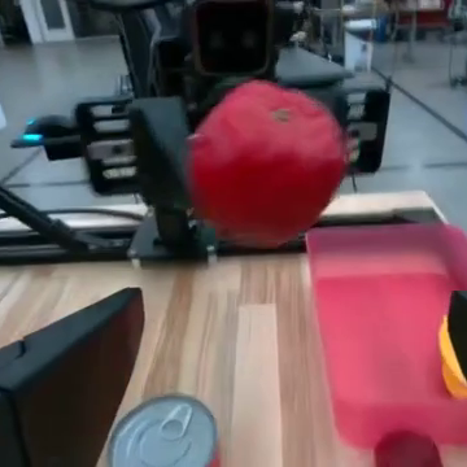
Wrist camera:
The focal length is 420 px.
Looking at the image, how far left or right of the fingertips is the can lid? Answer: 8.3 cm to the left
For the hand to aim right at the can lid, up or down according to its camera? Answer: Down
Along the viewing direction, how far away is the can lid? Answer: 33.3 cm
